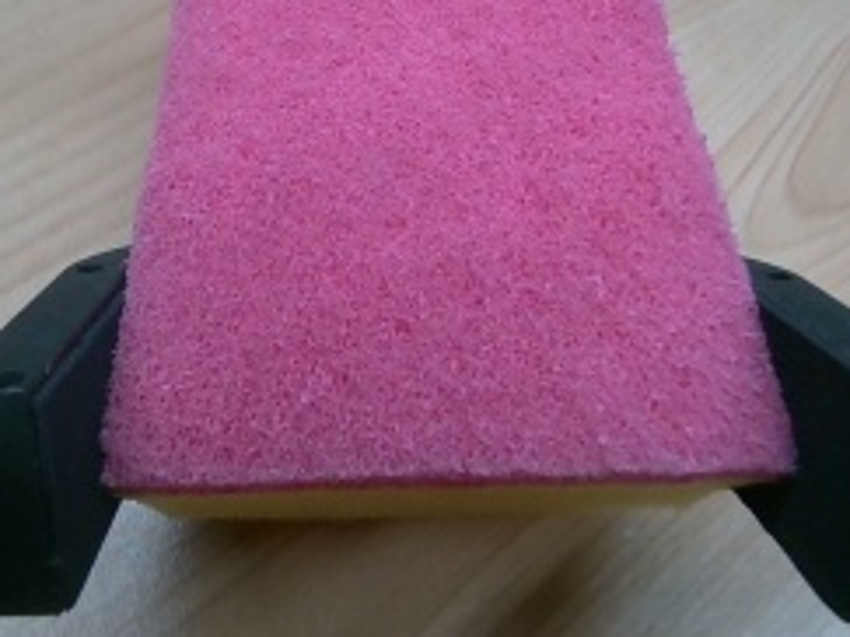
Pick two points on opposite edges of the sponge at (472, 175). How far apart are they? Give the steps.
Actual size ≈ 6.0 cm
Opposite edges: (148, 175), (715, 175)
Apparent size = 715 − 148 = 567 px
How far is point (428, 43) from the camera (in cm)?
8.9
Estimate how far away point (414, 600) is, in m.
0.11
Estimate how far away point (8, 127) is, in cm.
15.6
